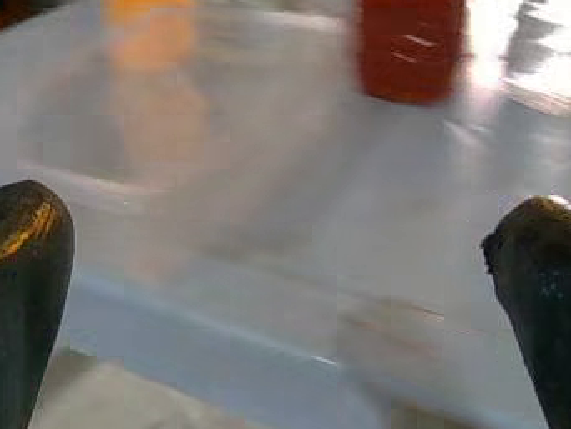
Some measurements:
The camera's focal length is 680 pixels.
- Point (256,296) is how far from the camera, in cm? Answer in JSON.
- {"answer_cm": 23.0}
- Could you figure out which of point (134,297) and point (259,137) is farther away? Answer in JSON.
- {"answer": "point (259,137)"}
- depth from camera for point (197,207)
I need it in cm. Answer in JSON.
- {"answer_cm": 27.5}
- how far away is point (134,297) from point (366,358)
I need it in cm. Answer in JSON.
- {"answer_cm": 8.3}
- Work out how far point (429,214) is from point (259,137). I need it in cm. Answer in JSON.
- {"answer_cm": 9.7}
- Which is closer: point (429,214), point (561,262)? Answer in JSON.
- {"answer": "point (561,262)"}
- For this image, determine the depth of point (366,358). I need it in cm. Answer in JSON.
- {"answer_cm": 20.5}
